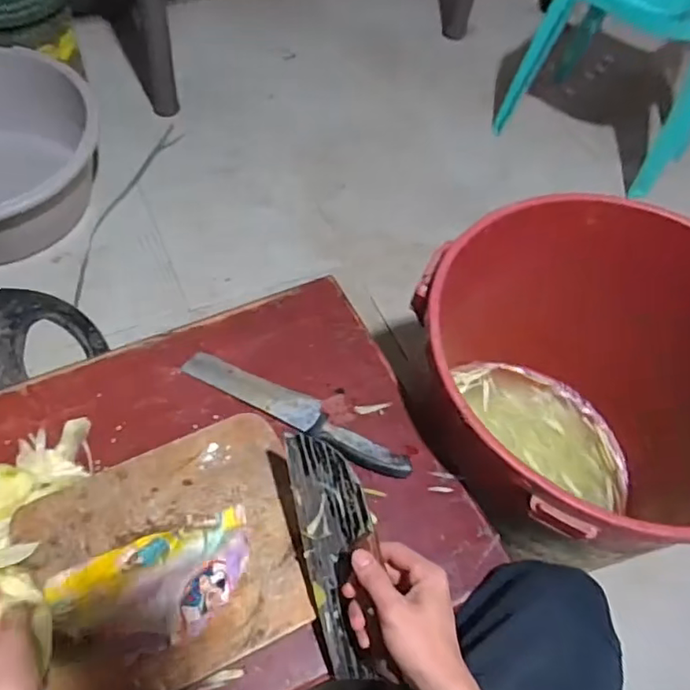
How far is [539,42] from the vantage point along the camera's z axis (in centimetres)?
150.9

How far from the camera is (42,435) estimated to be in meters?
0.63

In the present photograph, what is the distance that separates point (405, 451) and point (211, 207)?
94.3 cm

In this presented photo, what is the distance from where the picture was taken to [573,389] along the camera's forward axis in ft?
3.43

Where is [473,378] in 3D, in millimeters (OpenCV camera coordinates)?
(226, 64, 1042)

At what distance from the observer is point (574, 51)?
183.5 centimetres

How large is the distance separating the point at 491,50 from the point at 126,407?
1759 mm

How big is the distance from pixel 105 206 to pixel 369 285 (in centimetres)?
65.7

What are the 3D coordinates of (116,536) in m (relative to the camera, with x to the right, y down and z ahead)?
(-0.234, 0.196, 0.548)

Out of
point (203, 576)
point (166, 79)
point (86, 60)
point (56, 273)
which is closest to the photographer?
point (203, 576)

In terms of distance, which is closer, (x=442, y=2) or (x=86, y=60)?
(x=86, y=60)

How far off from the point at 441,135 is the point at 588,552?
1420 millimetres

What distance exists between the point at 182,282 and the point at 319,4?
1142mm

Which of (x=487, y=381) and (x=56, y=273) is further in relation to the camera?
(x=56, y=273)

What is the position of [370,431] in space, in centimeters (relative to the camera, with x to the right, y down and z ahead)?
(3.0, 10.6, 67.9)

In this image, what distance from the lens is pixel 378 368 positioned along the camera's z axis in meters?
0.73

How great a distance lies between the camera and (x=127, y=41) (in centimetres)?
176.3

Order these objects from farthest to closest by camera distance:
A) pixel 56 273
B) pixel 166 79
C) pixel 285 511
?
pixel 166 79, pixel 56 273, pixel 285 511

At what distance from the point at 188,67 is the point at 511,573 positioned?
1650mm

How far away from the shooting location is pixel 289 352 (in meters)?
0.72

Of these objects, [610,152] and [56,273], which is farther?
[610,152]

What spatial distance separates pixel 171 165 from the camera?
1.41 m

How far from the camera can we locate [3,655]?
37.6cm
